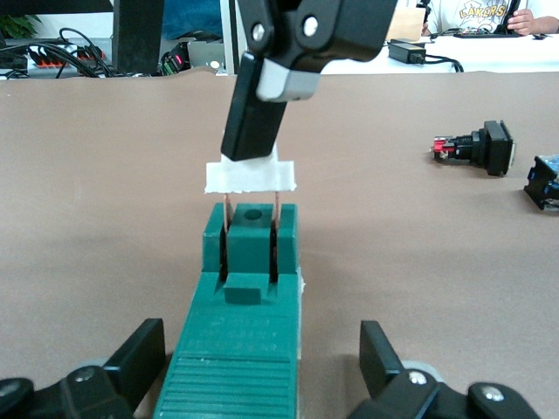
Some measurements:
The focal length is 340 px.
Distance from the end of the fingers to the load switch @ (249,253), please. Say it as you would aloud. Forty-nine millimetres.
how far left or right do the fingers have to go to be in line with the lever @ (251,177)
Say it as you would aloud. Left by three millimetres.
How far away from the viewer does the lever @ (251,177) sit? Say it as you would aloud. One hundred forty-seven millimetres.
